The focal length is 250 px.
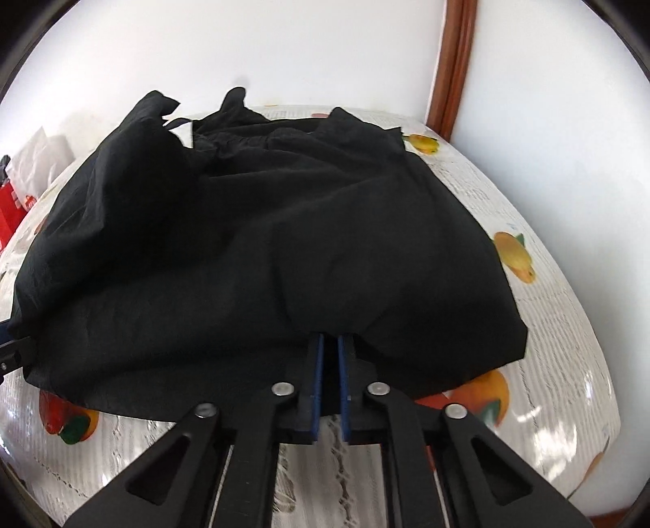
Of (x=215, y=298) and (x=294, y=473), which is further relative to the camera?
(x=215, y=298)

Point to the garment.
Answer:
[265, 243]

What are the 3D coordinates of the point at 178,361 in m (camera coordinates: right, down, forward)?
(-0.084, 0.048, 0.116)

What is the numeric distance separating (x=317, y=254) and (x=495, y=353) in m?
0.13

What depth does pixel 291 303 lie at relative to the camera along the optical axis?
0.424ft

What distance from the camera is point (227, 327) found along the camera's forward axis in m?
0.12

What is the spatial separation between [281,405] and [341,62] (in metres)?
0.64

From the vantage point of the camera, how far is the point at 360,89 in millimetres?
475

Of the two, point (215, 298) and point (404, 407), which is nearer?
point (404, 407)

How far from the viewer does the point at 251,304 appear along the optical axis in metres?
0.13

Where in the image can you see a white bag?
(37, 158)

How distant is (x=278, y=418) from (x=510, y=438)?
0.465 ft

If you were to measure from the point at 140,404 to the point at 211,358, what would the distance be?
2.30 inches

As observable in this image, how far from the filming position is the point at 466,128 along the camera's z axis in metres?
0.41

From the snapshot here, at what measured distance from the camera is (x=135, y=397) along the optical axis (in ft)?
0.33

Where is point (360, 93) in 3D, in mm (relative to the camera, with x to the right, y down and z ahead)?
(75, -435, 482)

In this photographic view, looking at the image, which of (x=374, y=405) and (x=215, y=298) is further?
(x=215, y=298)

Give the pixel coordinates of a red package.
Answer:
[10, 208]

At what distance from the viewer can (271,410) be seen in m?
0.07

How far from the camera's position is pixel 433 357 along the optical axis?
0.423 ft
